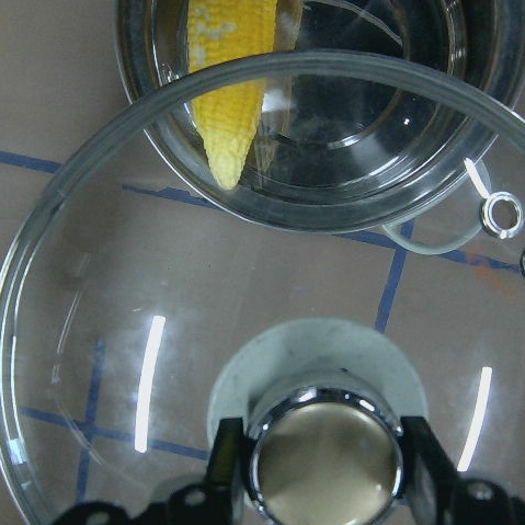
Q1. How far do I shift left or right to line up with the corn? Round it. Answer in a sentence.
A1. The side-to-side move that centers the gripper on the corn is 5 cm to the left.

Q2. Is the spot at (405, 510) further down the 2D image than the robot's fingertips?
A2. Yes.

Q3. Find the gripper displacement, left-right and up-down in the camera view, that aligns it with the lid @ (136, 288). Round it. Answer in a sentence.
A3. In the plane normal to the approach direction, the tool must move to align with the lid @ (136, 288) by 15 cm to the left and 0 cm up.

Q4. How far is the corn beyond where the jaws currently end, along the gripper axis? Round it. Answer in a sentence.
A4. The remaining forward travel before the fingers are even with the corn is 19 cm.

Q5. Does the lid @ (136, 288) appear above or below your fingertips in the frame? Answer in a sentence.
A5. In the frame, the lid @ (136, 288) is above the fingertips.

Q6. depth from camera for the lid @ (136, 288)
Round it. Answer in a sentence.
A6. The range from the camera to the lid @ (136, 288) is 46 cm.

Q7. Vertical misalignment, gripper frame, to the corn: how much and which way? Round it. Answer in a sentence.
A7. The vertical component of the corn's offset from the gripper axis, in the wrist image, is 19 cm up.

